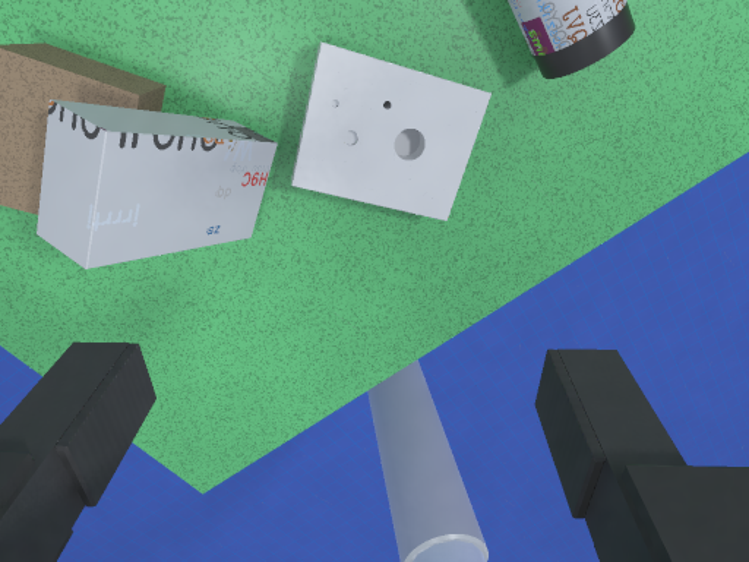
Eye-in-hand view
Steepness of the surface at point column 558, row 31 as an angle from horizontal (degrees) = 44
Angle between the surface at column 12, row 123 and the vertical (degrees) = 90
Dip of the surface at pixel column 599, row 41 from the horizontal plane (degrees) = 9
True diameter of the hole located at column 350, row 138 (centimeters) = 1
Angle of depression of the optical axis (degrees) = 62
